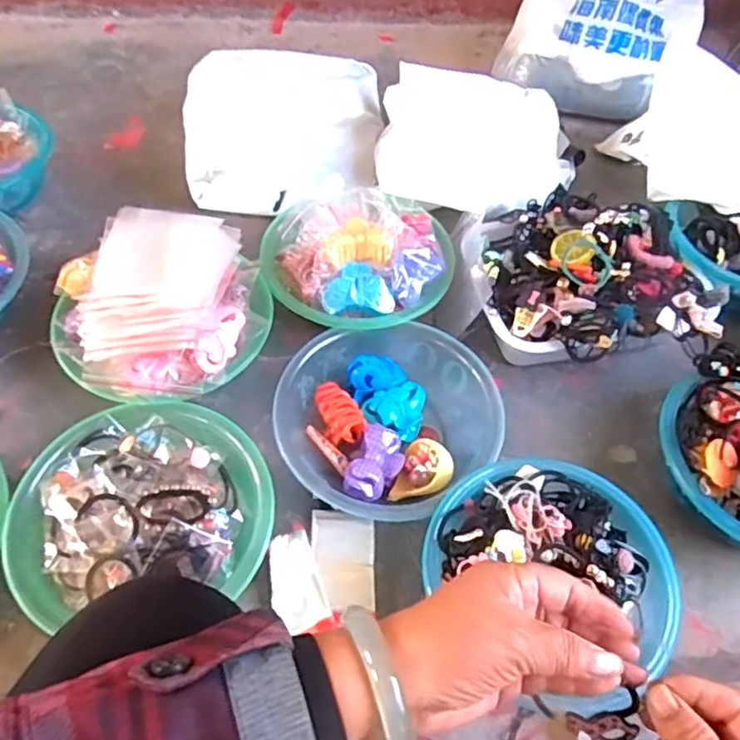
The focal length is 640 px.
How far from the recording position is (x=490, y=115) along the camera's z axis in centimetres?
96.9

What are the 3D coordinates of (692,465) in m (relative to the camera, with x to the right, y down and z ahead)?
(0.327, 0.097, 0.648)

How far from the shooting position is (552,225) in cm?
76.6

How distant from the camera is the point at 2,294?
0.731 meters

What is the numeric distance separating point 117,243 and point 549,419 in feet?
1.756

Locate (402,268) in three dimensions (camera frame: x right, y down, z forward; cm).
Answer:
(3.8, -11.8, 74.7)

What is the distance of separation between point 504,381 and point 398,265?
195 mm

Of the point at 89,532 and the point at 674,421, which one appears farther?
the point at 674,421

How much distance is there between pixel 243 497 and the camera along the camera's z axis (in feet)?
2.065

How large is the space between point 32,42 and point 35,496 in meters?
0.980

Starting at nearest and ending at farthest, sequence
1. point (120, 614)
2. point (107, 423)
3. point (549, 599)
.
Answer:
point (549, 599), point (120, 614), point (107, 423)

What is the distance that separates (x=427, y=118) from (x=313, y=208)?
0.274 metres

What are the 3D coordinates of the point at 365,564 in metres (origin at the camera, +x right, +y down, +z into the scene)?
(-0.005, 0.196, 0.643)

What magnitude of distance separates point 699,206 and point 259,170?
62.5 cm

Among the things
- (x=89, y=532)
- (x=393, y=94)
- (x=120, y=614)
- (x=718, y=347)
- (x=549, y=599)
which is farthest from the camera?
(x=393, y=94)

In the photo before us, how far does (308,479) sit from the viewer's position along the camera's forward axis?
2.142 ft

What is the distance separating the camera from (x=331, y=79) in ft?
3.234

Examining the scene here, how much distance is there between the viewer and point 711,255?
84.3 centimetres

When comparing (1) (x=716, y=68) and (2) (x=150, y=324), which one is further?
(1) (x=716, y=68)

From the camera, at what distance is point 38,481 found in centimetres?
61.4

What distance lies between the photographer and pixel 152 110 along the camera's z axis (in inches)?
42.82

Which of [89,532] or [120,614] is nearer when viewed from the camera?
[120,614]

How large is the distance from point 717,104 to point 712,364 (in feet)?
1.609
